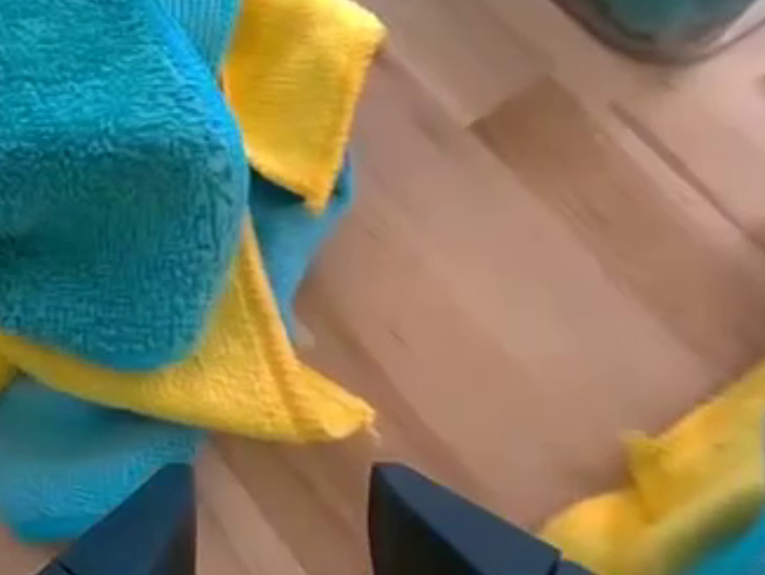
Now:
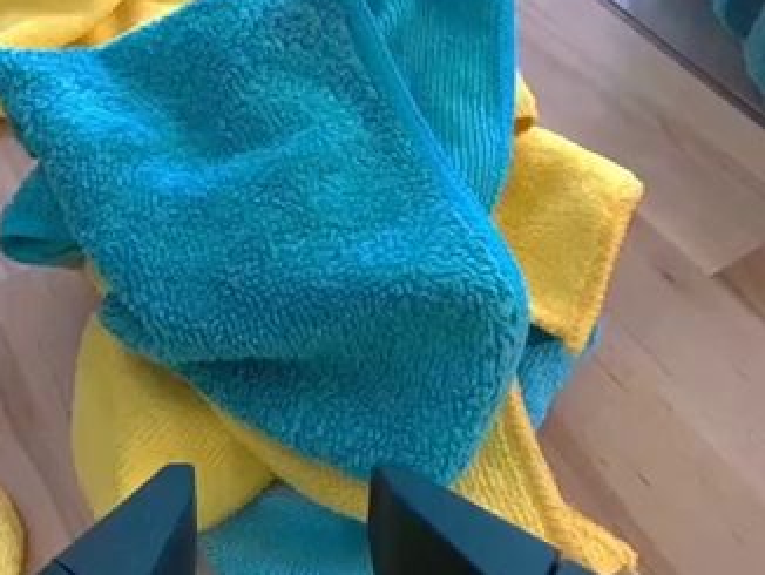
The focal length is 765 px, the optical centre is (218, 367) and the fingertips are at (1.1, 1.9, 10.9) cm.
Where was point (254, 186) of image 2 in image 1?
out of view
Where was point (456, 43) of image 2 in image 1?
out of view
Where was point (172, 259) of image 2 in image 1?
out of view
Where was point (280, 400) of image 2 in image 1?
out of view
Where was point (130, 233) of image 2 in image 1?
out of view
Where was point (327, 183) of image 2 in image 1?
[19, 28]
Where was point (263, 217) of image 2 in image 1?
out of view
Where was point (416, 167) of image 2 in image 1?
[125, 9]
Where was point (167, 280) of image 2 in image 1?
out of view
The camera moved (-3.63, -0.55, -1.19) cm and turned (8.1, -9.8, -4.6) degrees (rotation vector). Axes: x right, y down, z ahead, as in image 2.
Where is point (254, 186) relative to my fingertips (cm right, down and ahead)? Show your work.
In image 1: out of view, so can't triangulate
Depth by eye ≈ 19.3 cm
Right of the camera = (x − centre x) × depth / focal length = (254 − 218) × 19.3 / 765 = 0.9 cm
Down from the camera = (y − centre y) × depth / focal length = (186 − 367) × 19.3 / 765 = -4.6 cm
Offset = (right, down, depth) − fingertips = (0.9, -4.6, 19.3) − (1.1, 1.9, 10.9) = (-0.2, -6.5, 8.4) cm
Between the fingers? no
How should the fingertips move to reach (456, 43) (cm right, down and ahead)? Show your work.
In image 1: out of view, so can't triangulate
Depth by eye ≈ 22.4 cm
Right of the camera = (x − centre x) × depth / focal length = (456 − 218) × 22.4 / 765 = 7.0 cm
Down from the camera = (y − centre y) × depth / focal length = (43 − 367) × 22.4 / 765 = -9.5 cm
Offset = (right, down, depth) − fingertips = (7.0, -9.5, 22.4) − (1.1, 1.9, 10.9) = (5.9, -11.4, 11.5) cm
Between the fingers? no
